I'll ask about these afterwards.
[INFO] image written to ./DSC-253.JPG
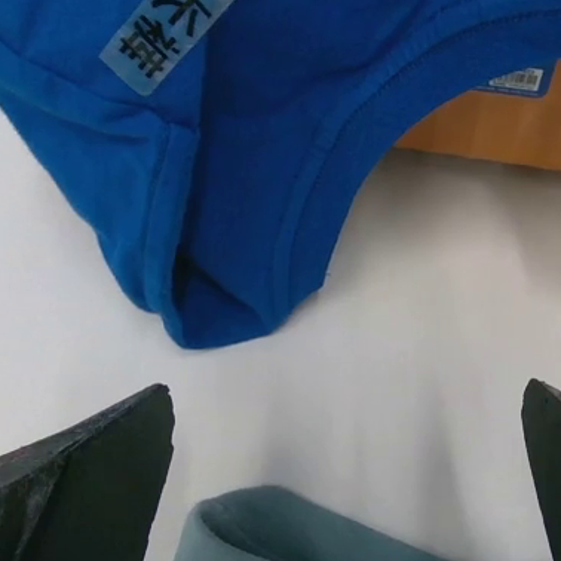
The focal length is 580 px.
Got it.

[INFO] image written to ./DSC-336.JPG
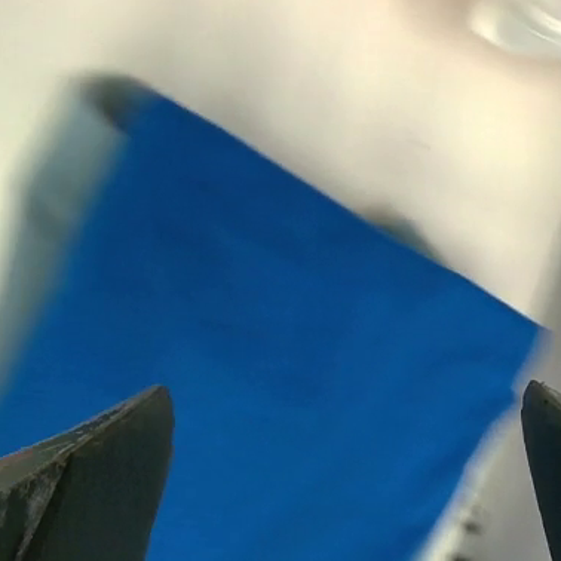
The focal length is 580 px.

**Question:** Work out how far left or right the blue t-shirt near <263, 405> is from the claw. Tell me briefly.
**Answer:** Maybe 1.9 inches to the left.

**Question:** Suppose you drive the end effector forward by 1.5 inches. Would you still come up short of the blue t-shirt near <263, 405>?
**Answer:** yes

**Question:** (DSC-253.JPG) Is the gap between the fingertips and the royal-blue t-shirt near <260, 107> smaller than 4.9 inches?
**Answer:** yes

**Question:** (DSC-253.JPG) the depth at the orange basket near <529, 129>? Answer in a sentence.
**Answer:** I'd say 9.4 inches.

